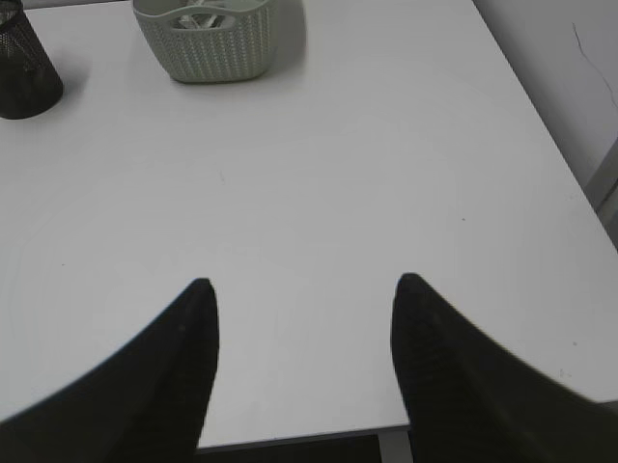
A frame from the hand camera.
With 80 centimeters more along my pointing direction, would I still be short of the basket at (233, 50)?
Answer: nope
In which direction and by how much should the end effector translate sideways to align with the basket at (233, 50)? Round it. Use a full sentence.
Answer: The TCP must translate sideways to align with the basket at (233, 50), by 0.07 meters left.
